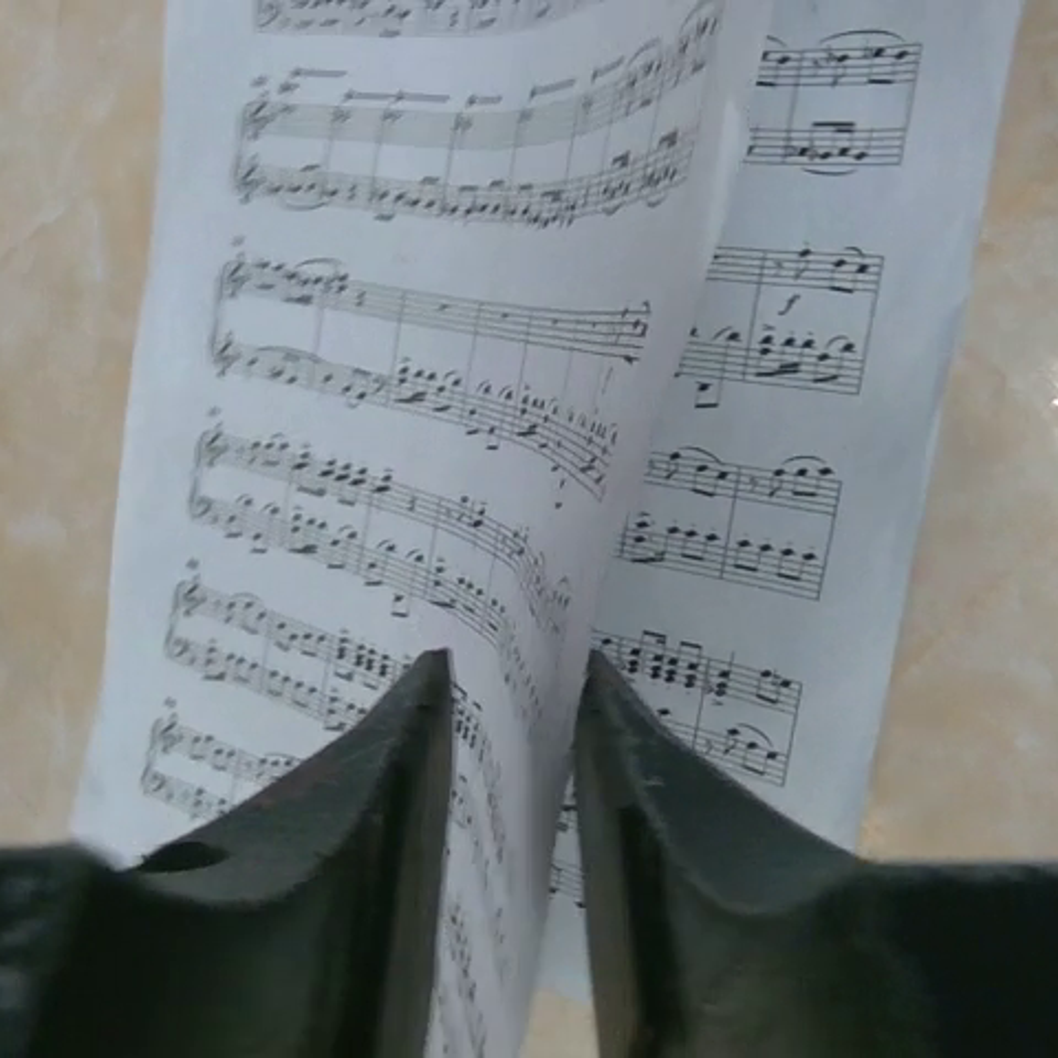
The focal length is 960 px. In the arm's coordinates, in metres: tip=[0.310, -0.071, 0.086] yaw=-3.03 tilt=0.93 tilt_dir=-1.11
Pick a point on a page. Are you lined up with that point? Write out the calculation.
Page: pixel (754, 594)
Spot straight below the gripper: (650, 624)
Gap right in the image: about 0.023 m
Gap up in the image: about 0.007 m
Image right, in the arm's axes = (cos(yaw), sin(yaw)) = (cos(-3.03), sin(-3.03)) = (-0.994, -0.111)
Image up, in the arm's axes = (-sin(yaw), cos(yaw)) = (0.111, -0.994)
Move = gap right * image right + gap up * image up = 0.023 * (-0.994, -0.111) + 0.007 * (0.111, -0.994) = (-0.022, -0.010) m
New position = tip + move = (0.310, -0.071) + (-0.022, -0.010) = (0.288, -0.081) m
Length of the move = sqrt((-0.022)^2 + (-0.010)^2) = 0.024 m
Lined up (within 0.02 m)? 0.024 >= 0.02, so no
